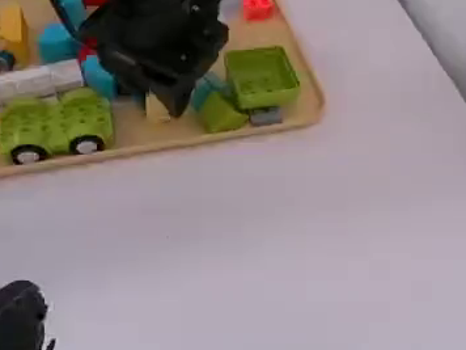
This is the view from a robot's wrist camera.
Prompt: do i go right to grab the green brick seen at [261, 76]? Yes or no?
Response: No.

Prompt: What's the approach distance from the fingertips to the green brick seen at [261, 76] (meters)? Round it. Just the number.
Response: 0.41

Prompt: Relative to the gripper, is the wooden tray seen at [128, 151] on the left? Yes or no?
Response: Yes.

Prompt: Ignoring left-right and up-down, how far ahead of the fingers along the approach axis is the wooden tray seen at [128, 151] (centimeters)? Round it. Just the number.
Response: 34

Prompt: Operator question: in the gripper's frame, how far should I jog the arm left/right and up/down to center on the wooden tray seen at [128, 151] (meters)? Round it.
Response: left: 0.15 and down: 0.16

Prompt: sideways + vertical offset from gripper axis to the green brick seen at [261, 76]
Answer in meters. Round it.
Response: left: 0.03 and down: 0.11

